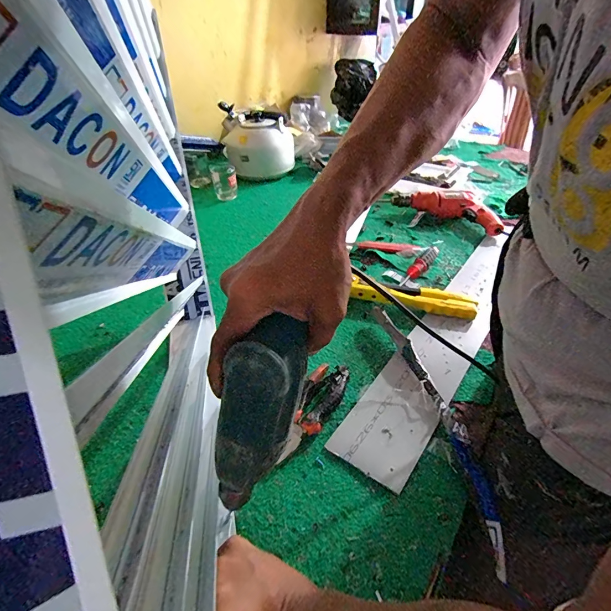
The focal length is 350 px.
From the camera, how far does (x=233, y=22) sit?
1.31 meters

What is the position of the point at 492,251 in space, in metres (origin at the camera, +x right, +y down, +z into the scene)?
(0.403, -0.116, 0.764)

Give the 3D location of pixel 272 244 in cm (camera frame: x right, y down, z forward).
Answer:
(-2.4, -4.4, 25.5)

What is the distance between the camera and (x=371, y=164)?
0.27 meters

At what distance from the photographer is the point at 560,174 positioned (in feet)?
0.65

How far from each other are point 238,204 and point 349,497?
80.5 centimetres

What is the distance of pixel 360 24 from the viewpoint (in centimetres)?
158.8

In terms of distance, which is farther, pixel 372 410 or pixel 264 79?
pixel 264 79

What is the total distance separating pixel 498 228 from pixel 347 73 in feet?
2.80

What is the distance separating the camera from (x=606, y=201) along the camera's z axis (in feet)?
0.55

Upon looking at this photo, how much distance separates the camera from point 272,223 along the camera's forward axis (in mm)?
901

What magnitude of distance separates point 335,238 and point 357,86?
127.7 cm

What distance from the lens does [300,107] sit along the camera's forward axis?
1528 millimetres

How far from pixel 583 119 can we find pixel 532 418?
1.005 feet

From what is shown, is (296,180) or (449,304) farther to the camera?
(296,180)

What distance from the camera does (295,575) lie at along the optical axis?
0.29 metres

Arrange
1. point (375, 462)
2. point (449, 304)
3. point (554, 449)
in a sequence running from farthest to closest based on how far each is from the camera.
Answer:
point (449, 304) → point (375, 462) → point (554, 449)

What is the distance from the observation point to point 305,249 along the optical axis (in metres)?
0.25

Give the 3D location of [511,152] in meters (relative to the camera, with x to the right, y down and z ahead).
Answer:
(0.720, -0.536, 1.240)

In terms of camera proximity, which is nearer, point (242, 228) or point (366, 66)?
point (242, 228)

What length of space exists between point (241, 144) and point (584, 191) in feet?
3.36

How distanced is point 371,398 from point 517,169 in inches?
41.20

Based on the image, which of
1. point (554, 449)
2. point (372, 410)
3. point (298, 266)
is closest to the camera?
point (298, 266)
